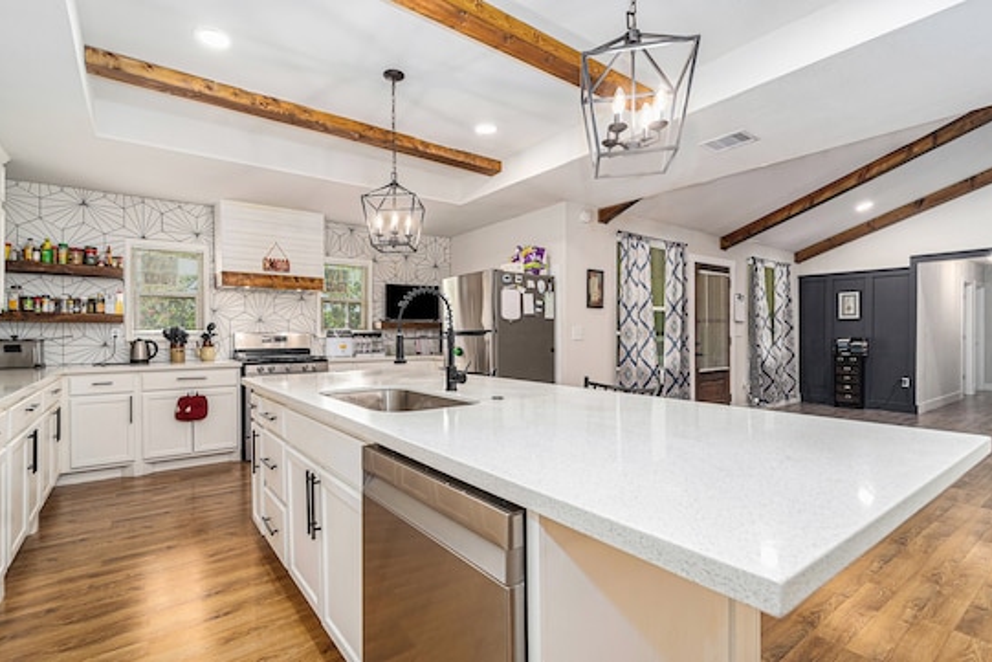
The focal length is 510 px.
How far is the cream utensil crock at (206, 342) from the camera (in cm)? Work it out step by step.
Endpoints: (208, 323), (208, 361)
Real size: about 35.2 cm
Size in pixels = 361 - 323 = 38 px
Distance = focal length * real size / size in pixels = 510 * 35.2 / 38 = 472.4 cm
